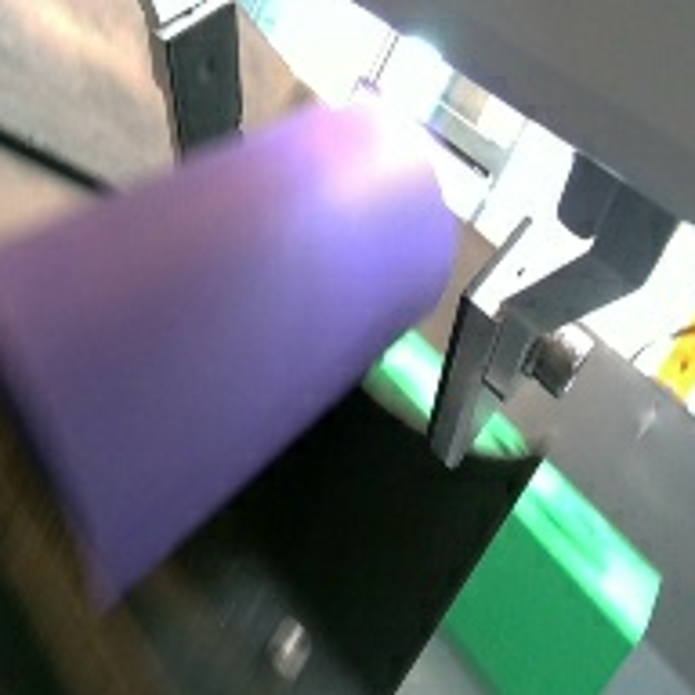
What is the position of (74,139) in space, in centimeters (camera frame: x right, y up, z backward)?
(-16.6, 9.5, -33.4)

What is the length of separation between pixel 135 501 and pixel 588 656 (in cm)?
18.4

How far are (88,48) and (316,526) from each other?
314mm

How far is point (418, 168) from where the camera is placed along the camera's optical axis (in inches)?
5.13

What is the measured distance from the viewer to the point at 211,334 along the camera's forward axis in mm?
88

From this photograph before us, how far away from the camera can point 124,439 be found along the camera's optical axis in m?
0.077

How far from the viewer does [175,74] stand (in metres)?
0.150

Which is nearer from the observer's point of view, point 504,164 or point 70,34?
point 70,34

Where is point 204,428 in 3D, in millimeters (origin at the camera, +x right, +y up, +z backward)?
(-23, -10, -87)

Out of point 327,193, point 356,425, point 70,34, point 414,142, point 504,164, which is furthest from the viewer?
point 504,164

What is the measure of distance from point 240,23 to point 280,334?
1.753ft

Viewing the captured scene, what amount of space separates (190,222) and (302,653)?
82 millimetres

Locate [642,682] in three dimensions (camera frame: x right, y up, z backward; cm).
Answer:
(19.9, -17.0, -38.9)

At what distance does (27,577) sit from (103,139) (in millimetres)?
338

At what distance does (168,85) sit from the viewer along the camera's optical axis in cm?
15.1

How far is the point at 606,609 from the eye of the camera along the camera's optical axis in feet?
0.672

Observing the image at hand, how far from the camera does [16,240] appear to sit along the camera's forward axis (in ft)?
0.269

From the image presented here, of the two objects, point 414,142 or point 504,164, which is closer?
point 414,142

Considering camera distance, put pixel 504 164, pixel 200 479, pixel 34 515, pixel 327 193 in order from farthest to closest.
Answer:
pixel 504 164, pixel 327 193, pixel 200 479, pixel 34 515

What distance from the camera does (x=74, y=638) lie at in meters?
0.061

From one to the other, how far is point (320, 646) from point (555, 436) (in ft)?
1.449

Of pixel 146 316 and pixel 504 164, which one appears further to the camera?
pixel 504 164

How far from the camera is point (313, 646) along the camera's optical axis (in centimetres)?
14.5
